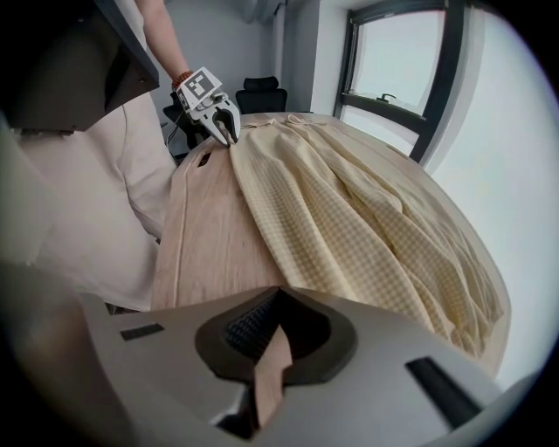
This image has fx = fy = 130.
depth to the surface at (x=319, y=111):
100 cm
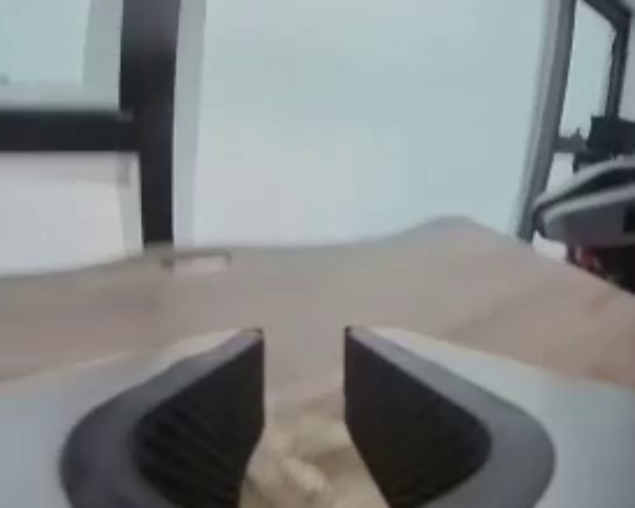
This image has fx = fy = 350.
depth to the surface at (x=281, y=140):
94 cm
